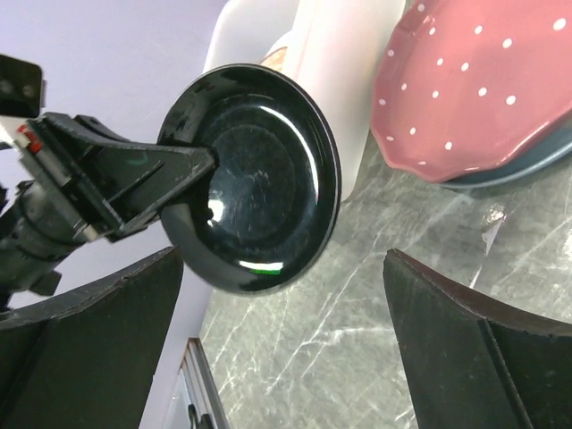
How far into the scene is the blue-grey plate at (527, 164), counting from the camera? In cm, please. 22.3 cm.
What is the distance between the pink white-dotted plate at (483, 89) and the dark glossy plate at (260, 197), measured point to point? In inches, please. 7.2 in.
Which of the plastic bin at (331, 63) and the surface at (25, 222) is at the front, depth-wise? The surface at (25, 222).
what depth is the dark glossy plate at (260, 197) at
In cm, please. 23.9 cm.
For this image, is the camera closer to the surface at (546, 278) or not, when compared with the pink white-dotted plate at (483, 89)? Yes.
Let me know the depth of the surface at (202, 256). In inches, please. 9.9 in.
